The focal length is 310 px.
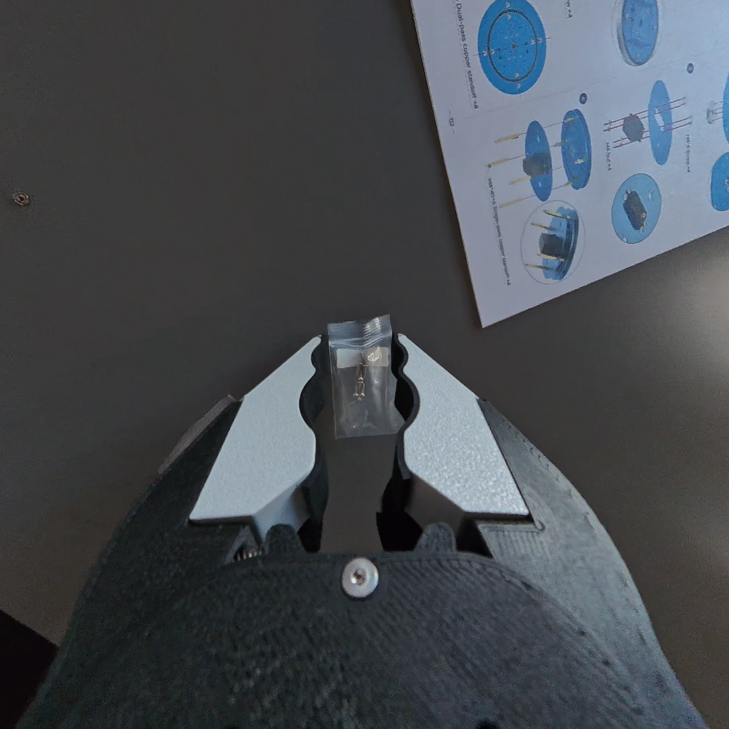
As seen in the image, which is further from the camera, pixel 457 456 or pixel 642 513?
pixel 642 513

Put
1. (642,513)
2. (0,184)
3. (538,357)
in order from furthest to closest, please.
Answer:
1. (642,513)
2. (538,357)
3. (0,184)

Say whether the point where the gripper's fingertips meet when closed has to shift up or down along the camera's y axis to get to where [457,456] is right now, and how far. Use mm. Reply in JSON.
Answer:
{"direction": "down", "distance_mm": 36}

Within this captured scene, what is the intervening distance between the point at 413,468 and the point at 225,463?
0.045 meters

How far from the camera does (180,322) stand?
13.8 cm

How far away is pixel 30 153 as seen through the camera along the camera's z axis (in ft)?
0.372

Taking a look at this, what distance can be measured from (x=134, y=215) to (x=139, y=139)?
29 millimetres

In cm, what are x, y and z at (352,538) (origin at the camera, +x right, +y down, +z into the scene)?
(-0.7, 10.4, 18.3)

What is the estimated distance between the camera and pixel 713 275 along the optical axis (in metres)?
0.220

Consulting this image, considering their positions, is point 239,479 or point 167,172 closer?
point 239,479

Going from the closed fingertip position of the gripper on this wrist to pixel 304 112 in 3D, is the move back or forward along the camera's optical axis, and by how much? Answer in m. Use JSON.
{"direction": "back", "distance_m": 0.019}

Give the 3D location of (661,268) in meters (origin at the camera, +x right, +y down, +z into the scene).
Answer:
(0.200, -0.065, 0.206)

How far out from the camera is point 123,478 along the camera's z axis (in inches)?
5.65

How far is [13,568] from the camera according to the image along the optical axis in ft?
0.453

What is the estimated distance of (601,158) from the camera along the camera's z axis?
0.581ft

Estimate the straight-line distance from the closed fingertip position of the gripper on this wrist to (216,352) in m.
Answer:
0.069

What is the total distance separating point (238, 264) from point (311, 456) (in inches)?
4.05

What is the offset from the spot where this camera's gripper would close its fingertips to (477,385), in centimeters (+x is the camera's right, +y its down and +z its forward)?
(7.0, 2.6, 3.3)

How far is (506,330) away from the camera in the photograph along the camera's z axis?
0.184 m

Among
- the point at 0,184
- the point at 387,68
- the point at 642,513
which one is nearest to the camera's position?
the point at 0,184

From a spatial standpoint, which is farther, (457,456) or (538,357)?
(538,357)

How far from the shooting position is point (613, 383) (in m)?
0.215

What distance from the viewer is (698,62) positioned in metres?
0.180

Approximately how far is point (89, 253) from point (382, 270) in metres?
0.125

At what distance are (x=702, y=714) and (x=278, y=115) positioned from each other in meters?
0.715

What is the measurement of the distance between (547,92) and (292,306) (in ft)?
0.573

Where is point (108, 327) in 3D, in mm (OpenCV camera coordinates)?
(-109, -16, 131)
